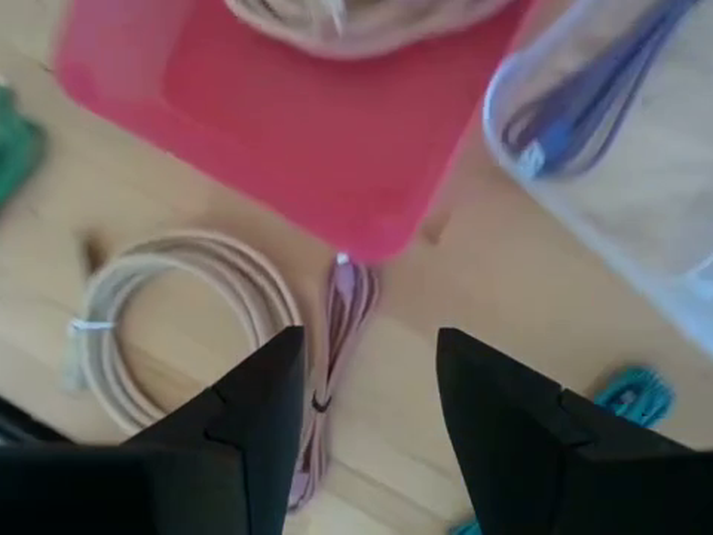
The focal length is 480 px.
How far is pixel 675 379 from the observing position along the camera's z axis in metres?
0.246

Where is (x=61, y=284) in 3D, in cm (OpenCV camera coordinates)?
(-19.8, 1.1, 31.3)

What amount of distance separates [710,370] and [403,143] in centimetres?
18.8

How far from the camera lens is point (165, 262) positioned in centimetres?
27.5

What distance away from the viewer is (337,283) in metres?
0.265

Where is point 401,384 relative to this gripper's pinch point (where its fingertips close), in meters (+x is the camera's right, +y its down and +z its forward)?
(0.021, 0.048, 0.166)

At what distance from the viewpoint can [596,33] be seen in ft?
0.746

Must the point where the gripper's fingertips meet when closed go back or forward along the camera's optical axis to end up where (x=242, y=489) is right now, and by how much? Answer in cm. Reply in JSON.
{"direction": "back", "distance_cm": 5.3}

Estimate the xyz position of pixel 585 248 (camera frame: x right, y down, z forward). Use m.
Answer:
(0.114, -0.009, 0.245)

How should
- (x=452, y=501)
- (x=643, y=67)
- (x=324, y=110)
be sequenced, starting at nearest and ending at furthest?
(x=643, y=67) → (x=324, y=110) → (x=452, y=501)

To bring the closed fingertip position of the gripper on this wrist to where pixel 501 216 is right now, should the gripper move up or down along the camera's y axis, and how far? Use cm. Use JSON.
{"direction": "up", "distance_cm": 4.4}

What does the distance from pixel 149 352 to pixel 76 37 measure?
184 mm

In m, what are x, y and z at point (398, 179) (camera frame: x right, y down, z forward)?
(0.022, -0.047, 0.257)

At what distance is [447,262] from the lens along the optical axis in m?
0.260

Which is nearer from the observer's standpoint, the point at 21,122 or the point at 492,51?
the point at 492,51

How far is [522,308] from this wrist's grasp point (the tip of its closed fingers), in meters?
0.167

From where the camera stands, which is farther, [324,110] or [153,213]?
[153,213]

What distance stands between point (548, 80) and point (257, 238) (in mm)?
172

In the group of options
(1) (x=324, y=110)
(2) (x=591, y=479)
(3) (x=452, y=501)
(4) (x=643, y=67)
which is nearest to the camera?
(2) (x=591, y=479)

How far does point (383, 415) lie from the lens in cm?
28.0

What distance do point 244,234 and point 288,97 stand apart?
0.266ft

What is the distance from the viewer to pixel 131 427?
0.297 meters

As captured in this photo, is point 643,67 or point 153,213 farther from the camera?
point 153,213

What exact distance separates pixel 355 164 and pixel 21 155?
21.9 centimetres

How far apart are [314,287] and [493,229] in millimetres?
103

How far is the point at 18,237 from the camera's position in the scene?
314mm

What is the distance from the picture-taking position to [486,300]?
0.259 metres
